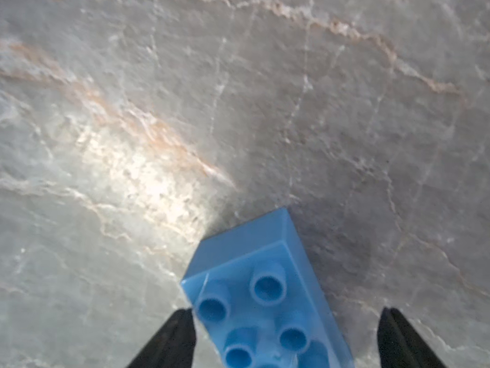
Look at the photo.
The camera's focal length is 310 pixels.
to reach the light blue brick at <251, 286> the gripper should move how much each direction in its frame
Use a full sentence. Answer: Along the gripper's own axes, the light blue brick at <251, 286> is offset from the fingertips by 0.009 metres to the left, 0.023 metres up and 0.005 metres back.
